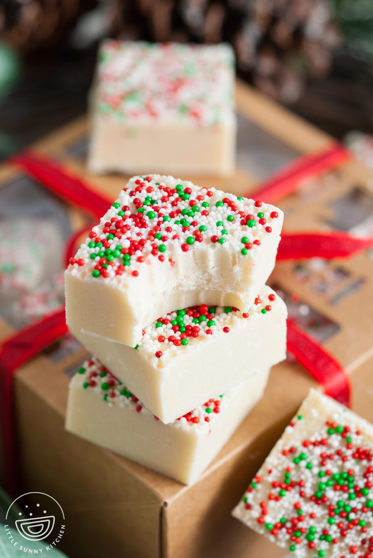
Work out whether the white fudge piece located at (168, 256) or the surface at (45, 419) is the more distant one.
the surface at (45, 419)
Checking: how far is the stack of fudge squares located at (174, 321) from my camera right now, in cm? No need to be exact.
roughly 18 cm
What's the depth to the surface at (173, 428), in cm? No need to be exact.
roughly 18 cm
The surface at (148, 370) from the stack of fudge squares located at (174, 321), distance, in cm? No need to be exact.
roughly 1 cm
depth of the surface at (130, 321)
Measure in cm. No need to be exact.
roughly 16 cm
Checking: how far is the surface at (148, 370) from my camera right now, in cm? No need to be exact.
roughly 17 cm
